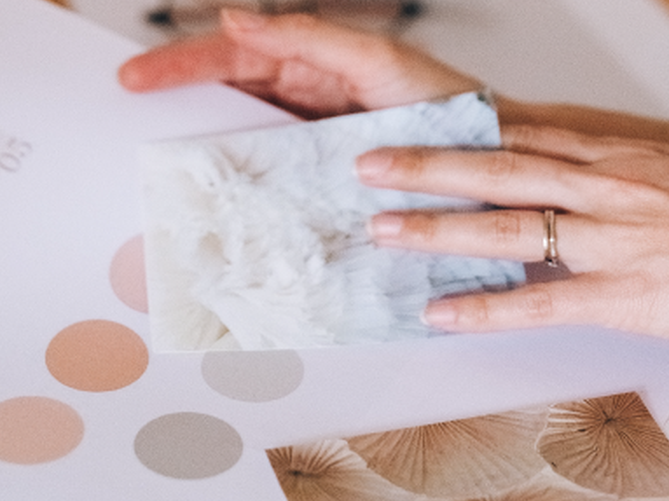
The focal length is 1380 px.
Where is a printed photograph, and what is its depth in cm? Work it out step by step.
Pixel: (299, 233)
Edge pixels: (145, 264), (498, 142)
Apparent size = sqrt((498 - 145)^2 + (264 - 142)^2) = 373 px
Actual size ≈ 13.3 cm
Depth = focal length * actual size / apparent size = 1380 * 13.3 / 373 = 49.2 cm
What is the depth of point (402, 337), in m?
0.47
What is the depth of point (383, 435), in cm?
43.8
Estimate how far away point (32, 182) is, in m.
0.49
